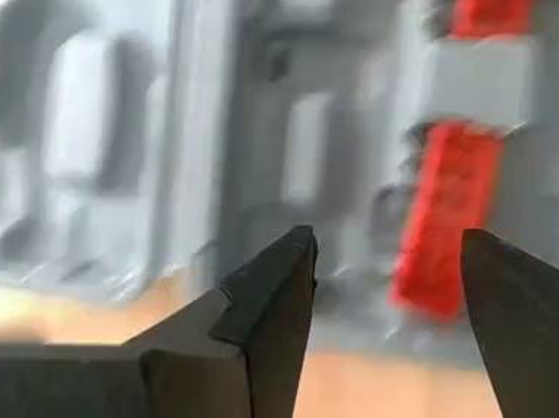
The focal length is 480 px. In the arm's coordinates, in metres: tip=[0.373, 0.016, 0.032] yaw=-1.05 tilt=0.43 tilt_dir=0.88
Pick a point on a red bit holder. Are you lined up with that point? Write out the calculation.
Red bit holder: pixel (465, 146)
Going straight down, the gripper lands at: (395, 238)
Gap right in the image ~ 0.019 m
Gap up in the image ~ 0.026 m
Image right, in the arm's axes = (cos(yaw), sin(yaw)) = (cos(-1.05), sin(-1.05)) = (0.498, -0.867)
Image up, in the arm's axes = (-sin(yaw), cos(yaw)) = (0.867, 0.498)
Move = gap right * image right + gap up * image up = 0.019 * (0.498, -0.867) + 0.026 * (0.867, 0.498) = (0.032, -0.004) m
Goal = tip + move = (0.373, 0.016) + (0.032, -0.004) = (0.405, 0.012) m
Length of the move = sqrt(0.032**2 + (-0.004)**2) = 0.032 m
Lined up (within 0.02 m)? 0.032 >= 0.02, so no
